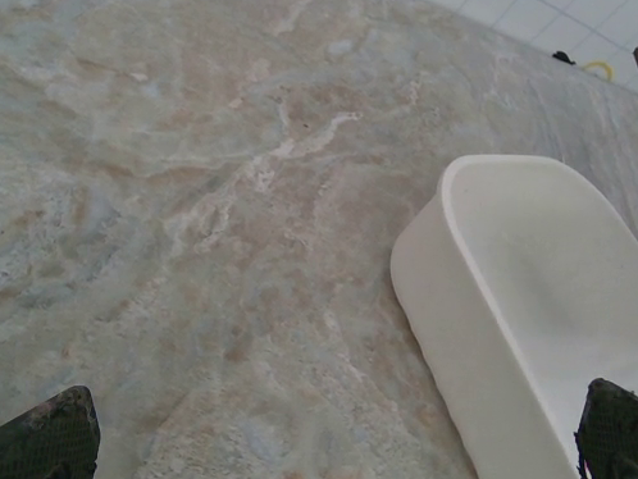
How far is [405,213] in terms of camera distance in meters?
0.319

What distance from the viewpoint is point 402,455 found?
228mm

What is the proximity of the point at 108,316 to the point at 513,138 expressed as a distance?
377 millimetres

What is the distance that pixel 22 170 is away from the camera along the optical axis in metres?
0.213

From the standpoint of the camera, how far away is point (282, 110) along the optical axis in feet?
1.029

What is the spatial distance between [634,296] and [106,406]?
11.86 inches

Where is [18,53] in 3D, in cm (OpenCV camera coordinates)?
(-14.4, -9.0, 24.3)

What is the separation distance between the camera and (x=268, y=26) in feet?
1.163

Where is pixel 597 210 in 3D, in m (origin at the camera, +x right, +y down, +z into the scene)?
(0.179, -0.018, 0.316)

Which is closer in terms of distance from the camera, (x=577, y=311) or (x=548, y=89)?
(x=577, y=311)

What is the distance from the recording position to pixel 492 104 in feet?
1.519

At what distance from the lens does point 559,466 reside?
18.9 cm

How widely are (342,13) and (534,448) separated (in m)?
0.355

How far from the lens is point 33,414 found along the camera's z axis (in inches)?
3.15

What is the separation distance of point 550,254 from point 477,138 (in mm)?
121

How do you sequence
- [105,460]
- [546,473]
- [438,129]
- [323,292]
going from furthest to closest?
[438,129] > [323,292] > [546,473] > [105,460]

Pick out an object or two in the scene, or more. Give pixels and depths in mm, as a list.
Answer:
- bin [538, 301]: 333 mm
